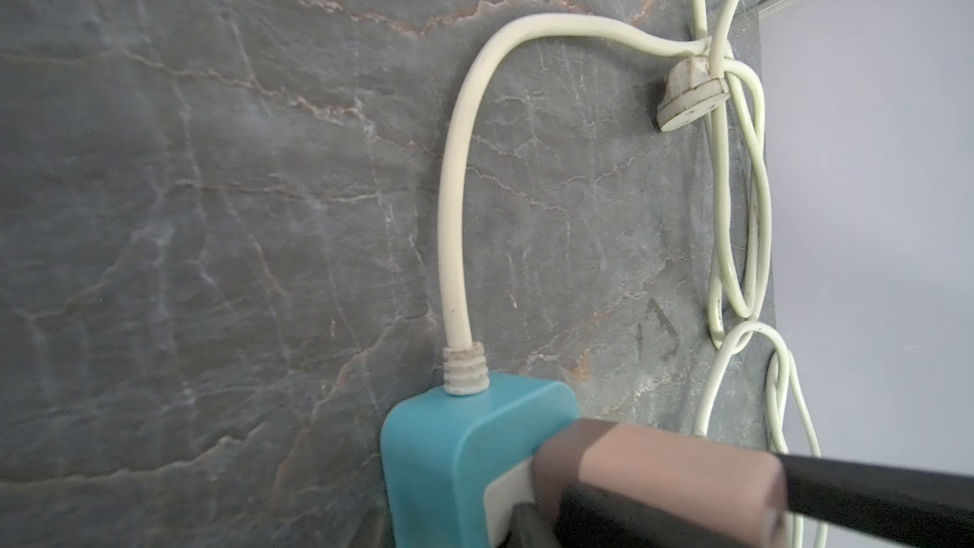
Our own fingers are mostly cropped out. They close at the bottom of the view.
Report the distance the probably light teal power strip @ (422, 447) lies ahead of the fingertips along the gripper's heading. ~0.9 cm
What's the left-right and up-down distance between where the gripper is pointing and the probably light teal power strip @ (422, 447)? 0.4 cm left / 1.7 cm up
